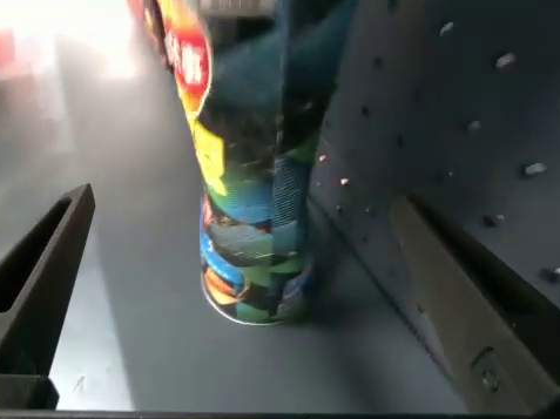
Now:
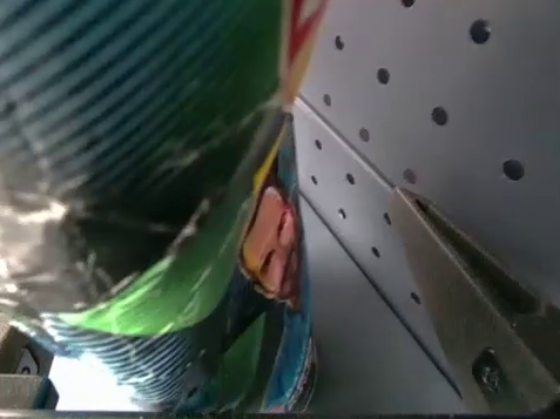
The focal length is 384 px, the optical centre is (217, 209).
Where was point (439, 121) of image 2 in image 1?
[367, 112]
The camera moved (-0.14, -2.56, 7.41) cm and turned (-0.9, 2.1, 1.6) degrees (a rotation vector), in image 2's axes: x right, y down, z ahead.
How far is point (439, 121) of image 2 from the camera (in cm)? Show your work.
In image 1: (367, 112)
Lens distortion: small
With the camera's turn undone = (367, 112) rotated by (0.9, -2.1, -1.6) degrees = (349, 103)
Shift in x = 349 − 439 = -90 px
Pixels from centre = 349 − 217 = 132 px
Depth = (focal length × move right − pixels from centre × move ahead) ÷ shift = (384 × (-0.14) − 132 × 7.41) ÷ (-90) = (-53.76 − 978.12) ÷ (-90) = -1031.88 ÷ (-90) = 11.5 cm
